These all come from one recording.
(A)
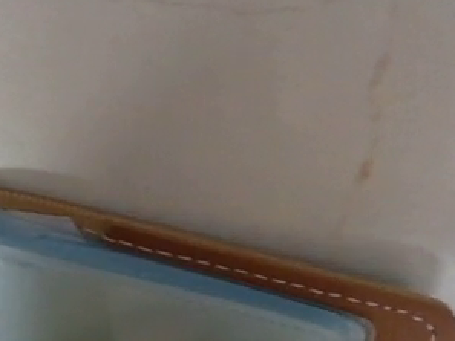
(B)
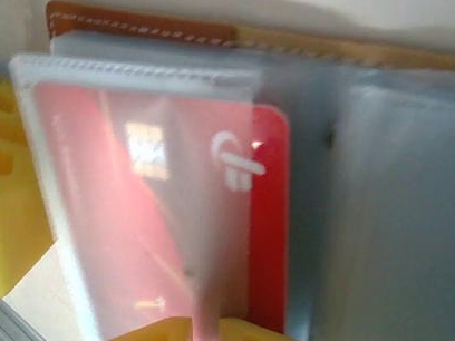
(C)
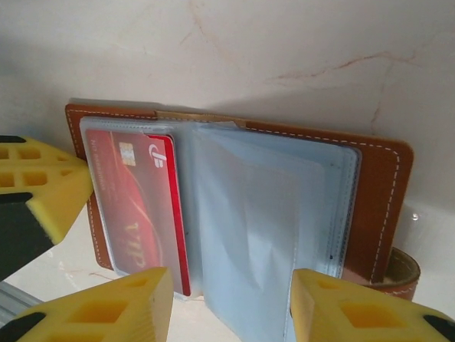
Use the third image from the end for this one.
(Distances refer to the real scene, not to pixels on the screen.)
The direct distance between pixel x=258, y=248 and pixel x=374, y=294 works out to 0.020 meters.
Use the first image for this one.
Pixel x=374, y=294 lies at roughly 0.099 meters from the camera.
